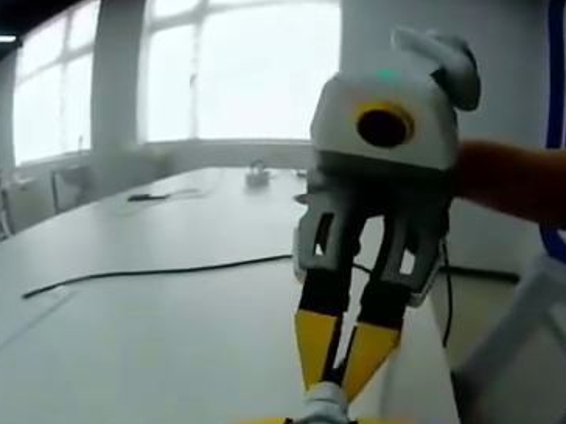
distance camera pixel (465, 227)
Answer:
roughly 225.5 cm
I'd like the distance from the camera to pixel (349, 271).
Answer:
roughly 17.5 cm
closer one? pixel (111, 66) / pixel (262, 317)
Answer:
pixel (262, 317)
camera to pixel (95, 111) distance pls
Answer:
roughly 276.5 cm
Give me the depth of pixel (349, 260).
Answer:
roughly 17.7 cm
distance pixel (465, 227) and pixel (111, 66)
Answer:
roughly 341.7 cm
Give the depth of pixel (319, 334) relative to the camera.
Answer:
roughly 15.4 cm
I'm wondering how far pixel (262, 317) is from pixel (349, 271).
Answer:
roughly 27.3 cm
